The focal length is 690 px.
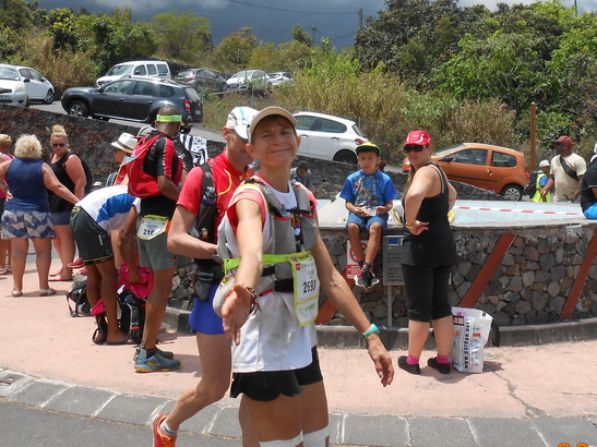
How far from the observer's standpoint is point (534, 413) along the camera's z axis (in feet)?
14.9

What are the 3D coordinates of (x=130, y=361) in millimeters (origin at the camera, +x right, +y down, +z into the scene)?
(-1389, 1141, 5641)

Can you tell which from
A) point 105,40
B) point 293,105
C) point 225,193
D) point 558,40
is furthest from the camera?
point 105,40

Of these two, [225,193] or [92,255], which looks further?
[92,255]

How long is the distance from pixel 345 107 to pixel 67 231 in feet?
63.1

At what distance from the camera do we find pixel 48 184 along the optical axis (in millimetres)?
7780

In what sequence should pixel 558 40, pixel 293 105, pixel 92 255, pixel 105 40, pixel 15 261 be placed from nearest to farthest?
pixel 92 255 < pixel 15 261 < pixel 293 105 < pixel 558 40 < pixel 105 40

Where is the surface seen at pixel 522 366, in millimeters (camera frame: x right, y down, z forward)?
(1765, 1133, 5460)

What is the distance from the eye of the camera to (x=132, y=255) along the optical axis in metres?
5.78

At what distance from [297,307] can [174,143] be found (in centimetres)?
285

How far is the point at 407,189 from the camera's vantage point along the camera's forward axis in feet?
17.7

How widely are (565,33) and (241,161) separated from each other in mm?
37046

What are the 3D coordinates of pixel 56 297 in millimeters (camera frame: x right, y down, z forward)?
(-2830, 861, 7952)

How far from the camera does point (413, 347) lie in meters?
5.37

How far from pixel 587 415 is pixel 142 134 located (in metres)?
4.17

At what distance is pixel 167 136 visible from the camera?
532 centimetres

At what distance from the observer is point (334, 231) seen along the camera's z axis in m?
6.05

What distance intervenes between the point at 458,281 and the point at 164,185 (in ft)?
8.71

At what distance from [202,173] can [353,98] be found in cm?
2366

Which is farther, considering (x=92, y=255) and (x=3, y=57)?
(x=3, y=57)

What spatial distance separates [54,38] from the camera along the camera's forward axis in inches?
1718

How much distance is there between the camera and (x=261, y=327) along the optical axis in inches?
110

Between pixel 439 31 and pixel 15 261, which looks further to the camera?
pixel 439 31
